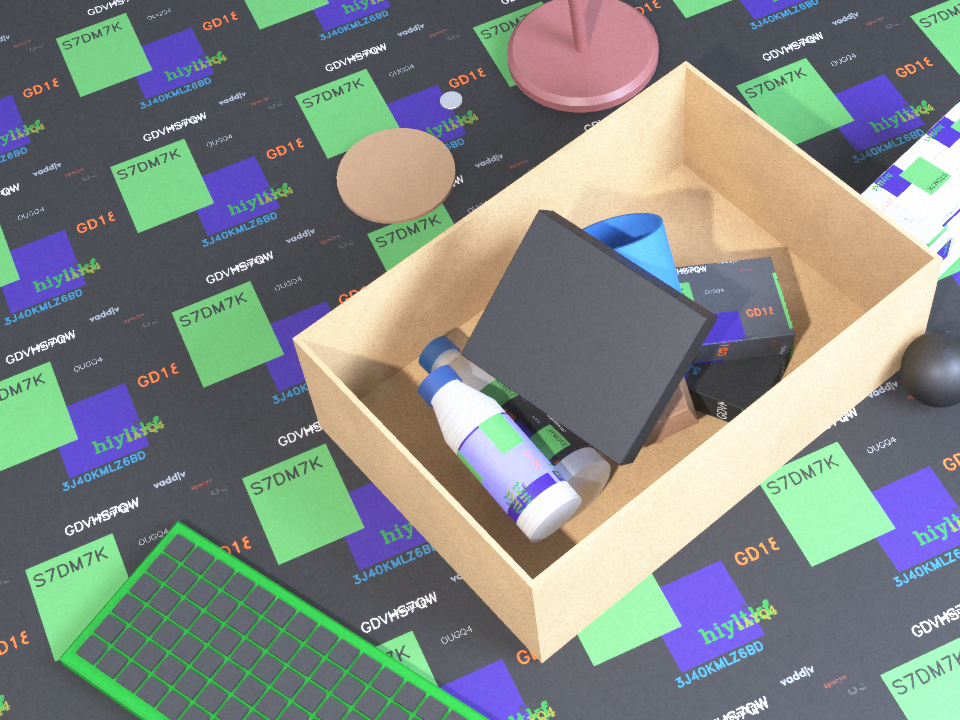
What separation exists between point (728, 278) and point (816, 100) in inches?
9.98

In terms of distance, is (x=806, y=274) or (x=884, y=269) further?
(x=806, y=274)

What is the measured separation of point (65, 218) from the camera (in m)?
1.43

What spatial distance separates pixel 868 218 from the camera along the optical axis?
48.24 inches

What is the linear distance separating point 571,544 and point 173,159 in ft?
1.67

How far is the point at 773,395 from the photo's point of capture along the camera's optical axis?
113.9 centimetres

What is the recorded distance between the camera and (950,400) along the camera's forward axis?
122.8 centimetres

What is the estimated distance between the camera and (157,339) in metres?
1.35

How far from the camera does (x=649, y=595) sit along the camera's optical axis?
3.921 feet

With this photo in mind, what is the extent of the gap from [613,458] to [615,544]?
5.9 centimetres

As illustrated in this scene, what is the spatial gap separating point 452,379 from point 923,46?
55.8 cm

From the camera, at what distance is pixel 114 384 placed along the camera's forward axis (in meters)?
1.33

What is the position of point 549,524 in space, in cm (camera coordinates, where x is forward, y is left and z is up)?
(115.4, -4.7, -11.2)

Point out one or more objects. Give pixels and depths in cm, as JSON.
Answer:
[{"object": "bottle", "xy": [500, 455], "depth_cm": 115.3}, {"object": "box", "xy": [588, 336], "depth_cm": 114.5}]

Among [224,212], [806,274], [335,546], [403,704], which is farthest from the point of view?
[224,212]

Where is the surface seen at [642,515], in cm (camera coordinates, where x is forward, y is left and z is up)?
(112.0, -10.8, -10.3)

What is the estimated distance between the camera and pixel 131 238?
1.41 meters

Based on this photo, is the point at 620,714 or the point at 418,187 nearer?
the point at 620,714
